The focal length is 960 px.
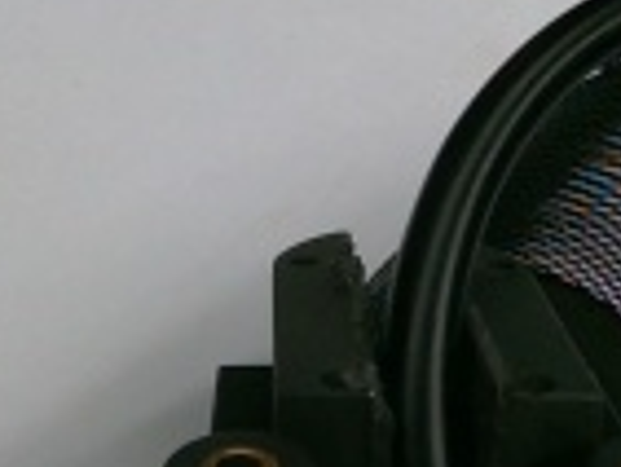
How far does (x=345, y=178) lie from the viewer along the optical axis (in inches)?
9.91

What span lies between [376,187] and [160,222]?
57mm

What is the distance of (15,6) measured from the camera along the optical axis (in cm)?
27.4

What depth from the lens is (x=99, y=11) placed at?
10.81 inches

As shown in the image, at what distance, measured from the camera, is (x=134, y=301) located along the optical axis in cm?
23.3

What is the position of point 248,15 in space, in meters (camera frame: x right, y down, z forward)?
(-0.018, -0.063, 0.276)

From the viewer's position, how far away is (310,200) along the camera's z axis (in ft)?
0.815

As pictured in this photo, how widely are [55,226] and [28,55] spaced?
5.6 centimetres

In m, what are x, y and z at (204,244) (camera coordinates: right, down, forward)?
(-0.027, 0.003, 0.241)

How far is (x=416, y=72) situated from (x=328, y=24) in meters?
0.029

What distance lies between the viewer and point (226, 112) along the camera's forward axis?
0.853ft

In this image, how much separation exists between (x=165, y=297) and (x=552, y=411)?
0.544 feet

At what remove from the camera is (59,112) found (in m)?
0.258

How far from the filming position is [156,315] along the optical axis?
23.2 centimetres

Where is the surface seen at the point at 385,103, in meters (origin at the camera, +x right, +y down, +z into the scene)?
(0.021, -0.036, 0.264)

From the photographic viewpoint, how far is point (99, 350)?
22.7 centimetres
